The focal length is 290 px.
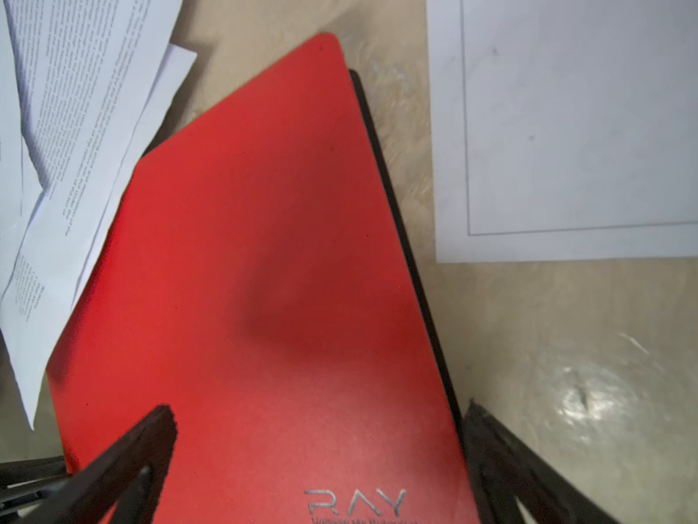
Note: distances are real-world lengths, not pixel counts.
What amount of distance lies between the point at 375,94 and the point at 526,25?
2.02 inches

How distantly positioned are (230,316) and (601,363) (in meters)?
0.145

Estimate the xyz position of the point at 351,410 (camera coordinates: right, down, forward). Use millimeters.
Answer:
(0, 59, 127)

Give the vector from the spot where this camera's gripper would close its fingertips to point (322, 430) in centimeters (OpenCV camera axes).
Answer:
(-0.1, 2.0, 3.7)

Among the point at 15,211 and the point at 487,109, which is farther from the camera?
the point at 15,211

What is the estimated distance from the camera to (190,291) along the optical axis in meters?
0.147

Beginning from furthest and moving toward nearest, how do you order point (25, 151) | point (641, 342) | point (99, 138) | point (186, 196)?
point (25, 151) → point (99, 138) → point (186, 196) → point (641, 342)

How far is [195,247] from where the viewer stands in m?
0.144

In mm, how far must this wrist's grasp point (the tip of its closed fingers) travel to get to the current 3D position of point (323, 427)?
41

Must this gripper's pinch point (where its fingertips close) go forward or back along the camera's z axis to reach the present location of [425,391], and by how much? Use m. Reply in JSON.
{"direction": "forward", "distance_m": 0.024}

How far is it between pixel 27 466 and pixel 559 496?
0.936 ft

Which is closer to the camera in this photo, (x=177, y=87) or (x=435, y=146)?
(x=435, y=146)

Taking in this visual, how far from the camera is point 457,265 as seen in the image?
11.6 cm

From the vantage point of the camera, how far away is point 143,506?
7.5 centimetres

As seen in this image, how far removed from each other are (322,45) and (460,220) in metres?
0.087

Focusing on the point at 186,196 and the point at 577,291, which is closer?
the point at 577,291

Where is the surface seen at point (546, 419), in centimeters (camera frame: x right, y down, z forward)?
(6.9, 5.2, 11.3)

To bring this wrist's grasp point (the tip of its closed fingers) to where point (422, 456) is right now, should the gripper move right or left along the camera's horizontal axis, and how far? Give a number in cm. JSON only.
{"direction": "right", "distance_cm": 3.9}

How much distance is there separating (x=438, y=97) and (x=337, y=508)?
16.4cm

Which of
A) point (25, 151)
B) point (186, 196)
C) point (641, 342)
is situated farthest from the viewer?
point (25, 151)

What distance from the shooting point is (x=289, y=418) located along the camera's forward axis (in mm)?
135

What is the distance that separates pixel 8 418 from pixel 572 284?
0.408m

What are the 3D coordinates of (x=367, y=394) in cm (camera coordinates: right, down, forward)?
(0.7, 5.1, 12.4)

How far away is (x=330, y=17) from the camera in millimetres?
122

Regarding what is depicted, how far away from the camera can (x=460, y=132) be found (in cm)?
11.1

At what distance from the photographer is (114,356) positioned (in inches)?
6.65

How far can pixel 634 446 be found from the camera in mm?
107
